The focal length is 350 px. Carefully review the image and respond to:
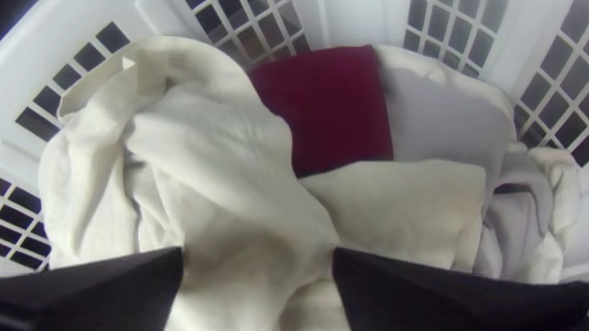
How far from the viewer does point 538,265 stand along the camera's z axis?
215mm

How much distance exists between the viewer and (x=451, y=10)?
0.237 m

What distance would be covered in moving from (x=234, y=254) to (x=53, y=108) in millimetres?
183

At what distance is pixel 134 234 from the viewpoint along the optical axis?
0.132 metres

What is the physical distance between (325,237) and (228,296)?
0.041m

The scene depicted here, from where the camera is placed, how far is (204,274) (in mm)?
115

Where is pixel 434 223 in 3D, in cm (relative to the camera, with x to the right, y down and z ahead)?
(6.2, 2.5, 14.1)

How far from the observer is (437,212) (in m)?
0.142

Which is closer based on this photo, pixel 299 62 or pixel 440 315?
pixel 440 315

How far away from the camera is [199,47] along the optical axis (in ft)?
0.684

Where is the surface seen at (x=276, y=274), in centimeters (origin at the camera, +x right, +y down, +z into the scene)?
(-0.6, 3.8, 11.6)

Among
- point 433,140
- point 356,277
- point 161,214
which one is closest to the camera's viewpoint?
point 356,277

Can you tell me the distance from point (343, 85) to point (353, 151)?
0.054 metres

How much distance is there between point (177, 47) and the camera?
20.9 centimetres

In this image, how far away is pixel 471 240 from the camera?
149mm

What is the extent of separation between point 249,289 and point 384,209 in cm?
6.5

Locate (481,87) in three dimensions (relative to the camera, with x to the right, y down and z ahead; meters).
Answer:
(0.147, -0.060, 0.236)

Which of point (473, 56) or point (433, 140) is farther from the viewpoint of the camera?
point (473, 56)

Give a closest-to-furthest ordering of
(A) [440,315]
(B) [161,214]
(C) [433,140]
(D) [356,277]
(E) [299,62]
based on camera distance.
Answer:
(A) [440,315] < (D) [356,277] < (B) [161,214] < (C) [433,140] < (E) [299,62]

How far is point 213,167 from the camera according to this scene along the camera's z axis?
128 mm

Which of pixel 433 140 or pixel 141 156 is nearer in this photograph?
pixel 141 156

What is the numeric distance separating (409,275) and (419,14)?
0.262 metres

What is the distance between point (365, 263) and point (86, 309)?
68 millimetres
